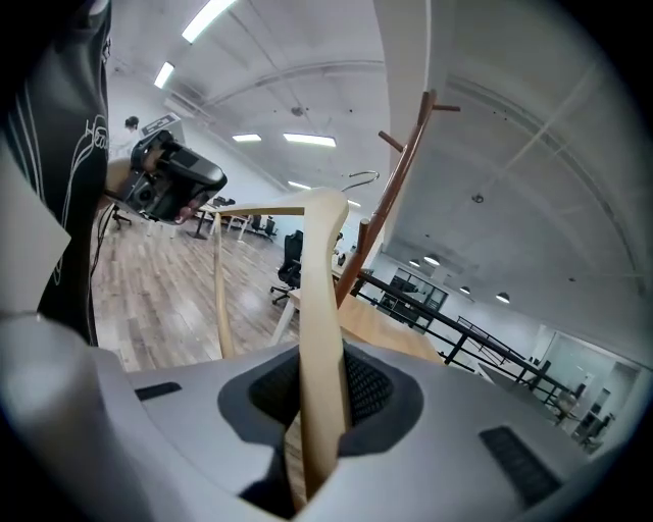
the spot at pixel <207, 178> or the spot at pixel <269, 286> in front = spot at pixel <207, 178>
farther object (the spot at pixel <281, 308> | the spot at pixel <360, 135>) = spot at pixel <360, 135>
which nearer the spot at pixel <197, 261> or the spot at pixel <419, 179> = spot at pixel <197, 261>
